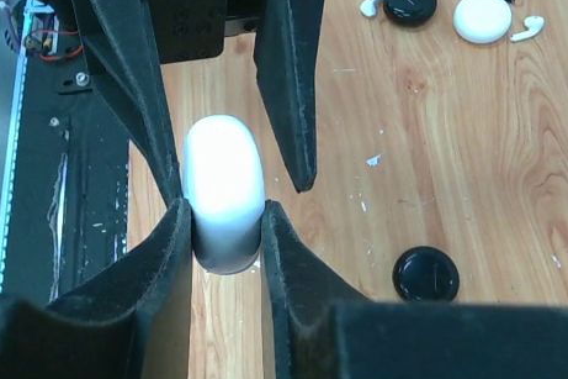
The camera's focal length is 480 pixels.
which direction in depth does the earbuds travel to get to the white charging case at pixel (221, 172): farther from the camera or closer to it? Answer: closer
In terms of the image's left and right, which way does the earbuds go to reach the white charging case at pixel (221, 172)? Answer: left
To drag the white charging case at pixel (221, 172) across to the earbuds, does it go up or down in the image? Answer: up
